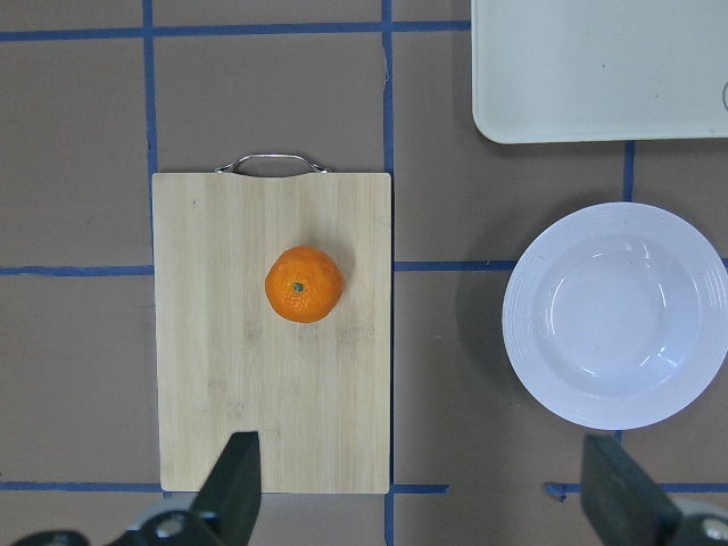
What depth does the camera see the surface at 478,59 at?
about 523 millimeters
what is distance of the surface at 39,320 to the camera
about 562 millimeters
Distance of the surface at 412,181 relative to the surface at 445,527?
about 371 millimeters
